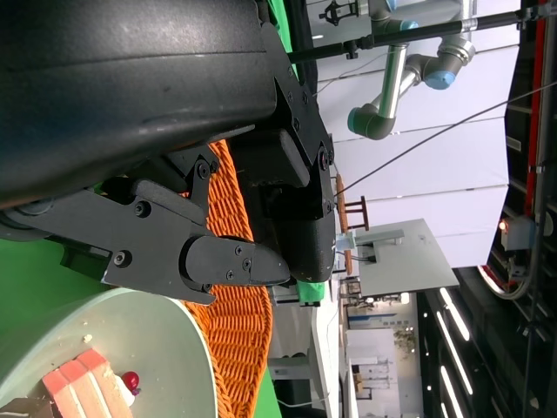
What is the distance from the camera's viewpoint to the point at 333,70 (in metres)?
1.70

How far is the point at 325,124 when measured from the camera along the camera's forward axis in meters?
1.87

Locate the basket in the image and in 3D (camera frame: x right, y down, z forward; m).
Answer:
(235, 296), at (-0.067, 0.119, 0.469)

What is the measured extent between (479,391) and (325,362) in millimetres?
5204

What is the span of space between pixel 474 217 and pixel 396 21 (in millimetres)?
1316

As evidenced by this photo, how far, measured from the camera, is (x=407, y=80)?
4.804 feet

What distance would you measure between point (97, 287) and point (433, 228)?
6.865 feet

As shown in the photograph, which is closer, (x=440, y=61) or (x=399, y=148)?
(x=440, y=61)

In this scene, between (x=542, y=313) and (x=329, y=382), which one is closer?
(x=329, y=382)

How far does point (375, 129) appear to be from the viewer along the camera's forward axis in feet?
4.56

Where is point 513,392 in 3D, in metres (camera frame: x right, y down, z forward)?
(3.147, 2.499, 4.607)

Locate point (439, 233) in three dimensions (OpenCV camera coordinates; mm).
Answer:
(960, 149, 2105)

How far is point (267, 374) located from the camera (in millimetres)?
704

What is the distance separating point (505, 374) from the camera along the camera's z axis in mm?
4645

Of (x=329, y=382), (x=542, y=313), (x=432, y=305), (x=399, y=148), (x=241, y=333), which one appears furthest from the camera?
(x=432, y=305)

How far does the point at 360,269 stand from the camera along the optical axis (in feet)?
4.57

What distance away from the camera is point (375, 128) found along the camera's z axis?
1388 millimetres

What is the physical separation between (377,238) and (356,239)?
0.09 meters
